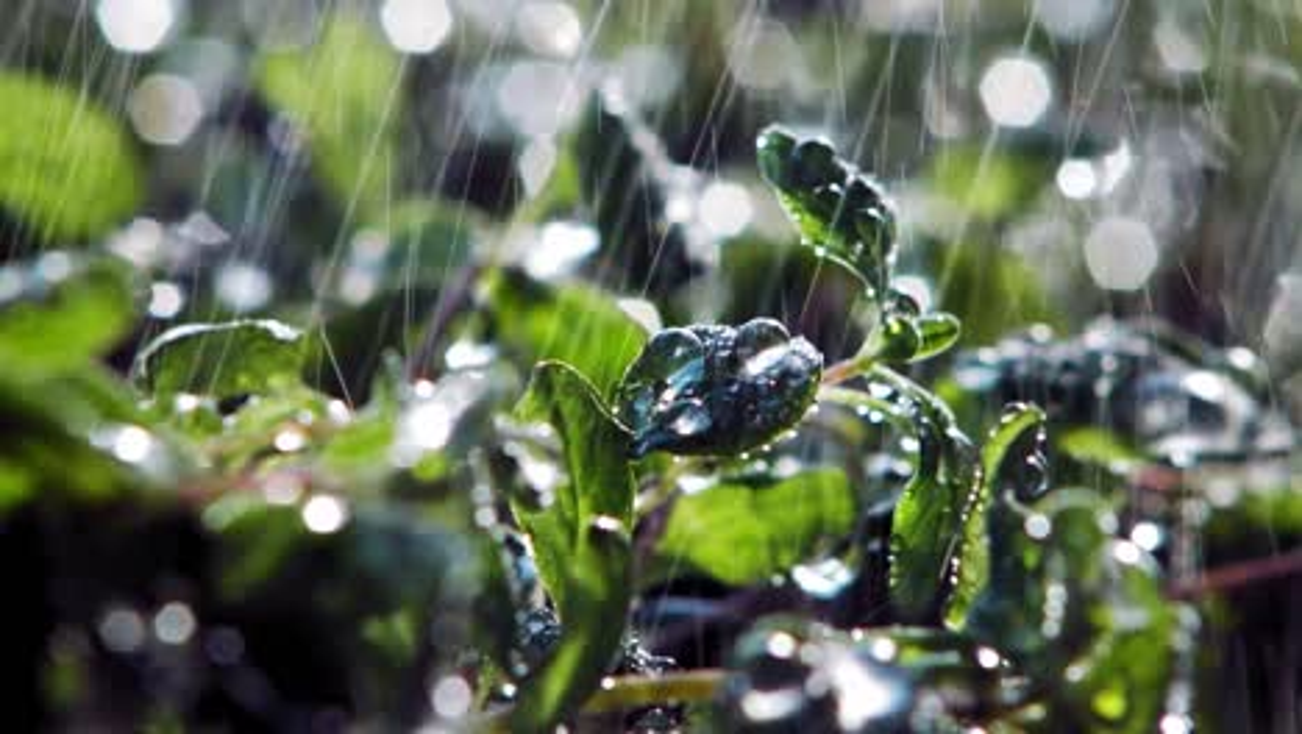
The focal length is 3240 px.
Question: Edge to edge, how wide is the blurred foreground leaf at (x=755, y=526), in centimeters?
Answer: 0.8

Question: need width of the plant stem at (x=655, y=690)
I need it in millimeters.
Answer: 2

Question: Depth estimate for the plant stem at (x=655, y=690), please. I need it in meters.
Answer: 0.237

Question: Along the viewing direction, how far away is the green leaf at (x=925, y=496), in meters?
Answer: 0.248

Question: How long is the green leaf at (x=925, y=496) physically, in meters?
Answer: 0.019

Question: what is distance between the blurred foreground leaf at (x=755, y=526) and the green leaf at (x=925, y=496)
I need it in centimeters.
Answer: 2.6

